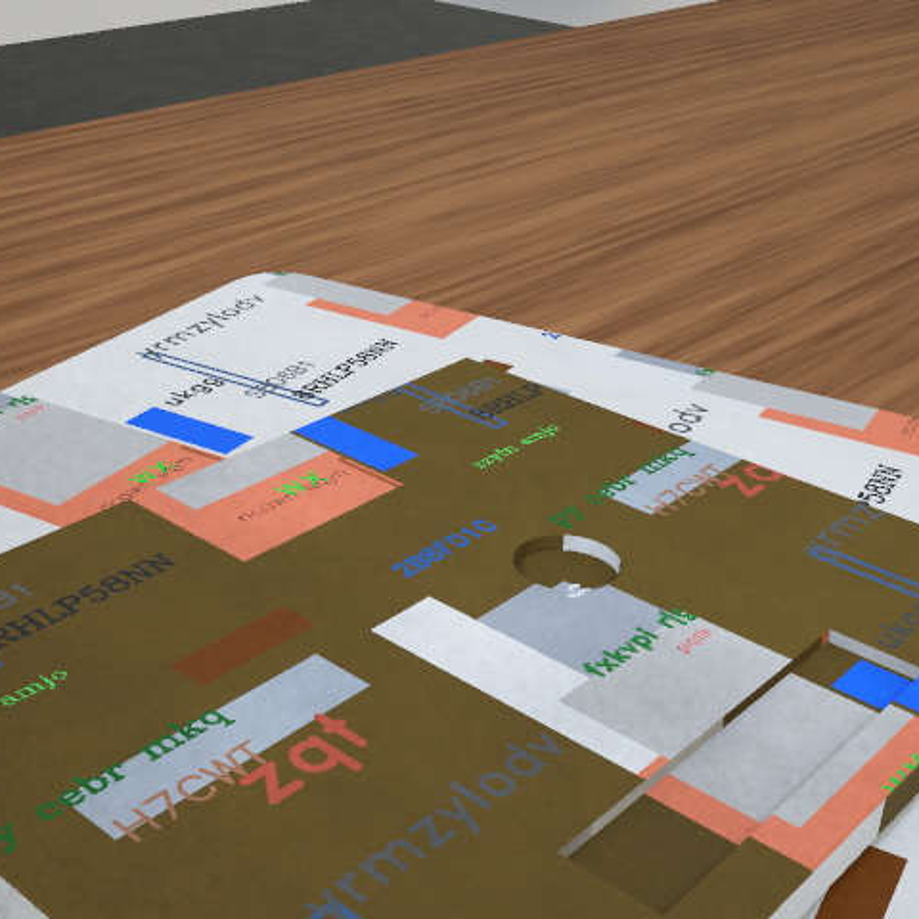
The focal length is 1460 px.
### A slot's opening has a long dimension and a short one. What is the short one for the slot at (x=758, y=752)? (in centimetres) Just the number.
2.1

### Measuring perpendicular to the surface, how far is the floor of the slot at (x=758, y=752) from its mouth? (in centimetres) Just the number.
0.3

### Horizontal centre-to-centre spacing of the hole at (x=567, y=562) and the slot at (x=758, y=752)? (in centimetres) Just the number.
7.2

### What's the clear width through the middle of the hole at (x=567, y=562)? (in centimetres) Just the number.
2.4

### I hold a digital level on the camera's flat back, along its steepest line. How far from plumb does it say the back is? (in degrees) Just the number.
27

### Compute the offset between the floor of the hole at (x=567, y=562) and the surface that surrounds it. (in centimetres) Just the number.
0.4

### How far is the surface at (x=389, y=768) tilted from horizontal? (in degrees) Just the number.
0

